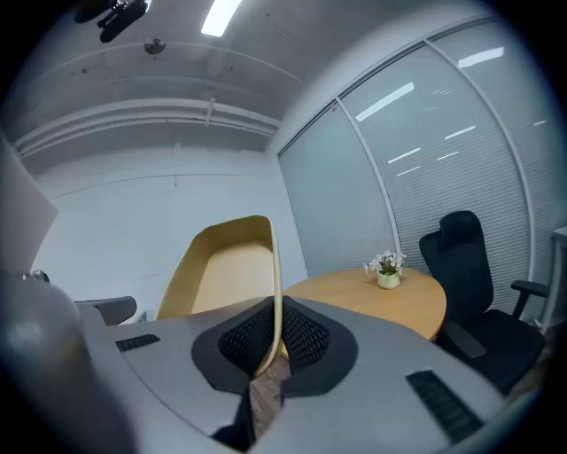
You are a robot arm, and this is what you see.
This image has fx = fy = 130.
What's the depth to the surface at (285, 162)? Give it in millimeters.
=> 1629 mm
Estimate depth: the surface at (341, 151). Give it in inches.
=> 42.2 in
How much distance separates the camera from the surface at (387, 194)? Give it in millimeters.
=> 849 mm
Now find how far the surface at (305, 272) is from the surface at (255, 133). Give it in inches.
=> 88.6 in
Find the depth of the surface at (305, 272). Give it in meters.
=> 1.628 m
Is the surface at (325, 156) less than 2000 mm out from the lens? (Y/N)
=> Y
